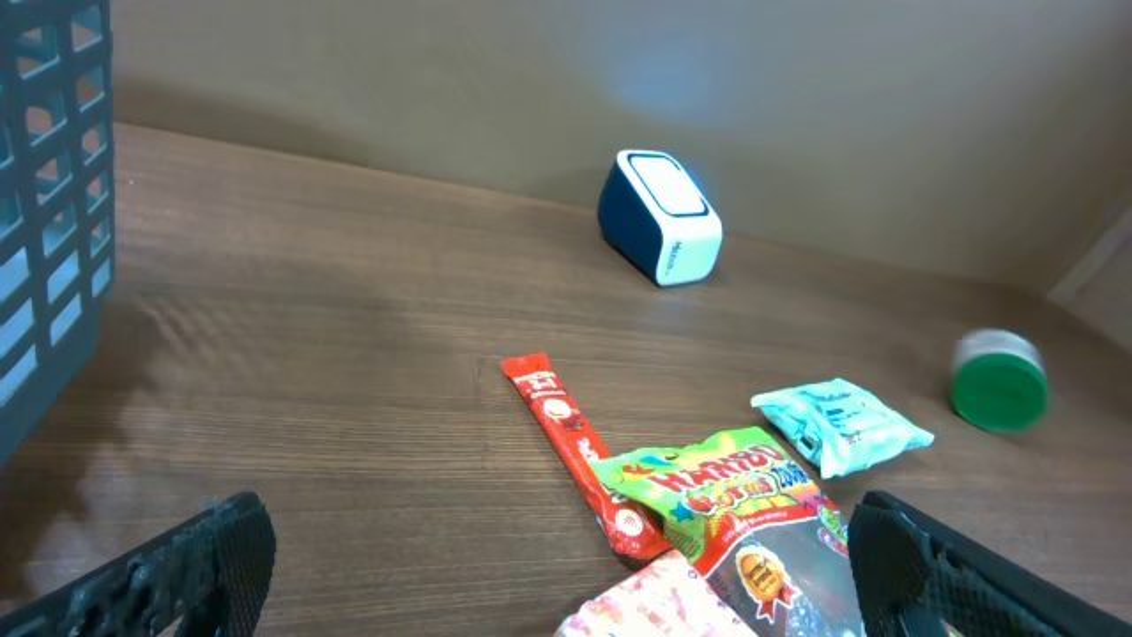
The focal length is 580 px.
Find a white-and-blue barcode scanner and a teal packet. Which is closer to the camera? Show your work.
White-and-blue barcode scanner: pixel (658, 220), depth ≈ 51.9 cm
Teal packet: pixel (835, 422), depth ≈ 39.3 cm
Comparison: 39.3 < 51.9
Closer to the camera: teal packet
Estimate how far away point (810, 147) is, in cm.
67.1
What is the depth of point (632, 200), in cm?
54.0
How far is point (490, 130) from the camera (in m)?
0.581
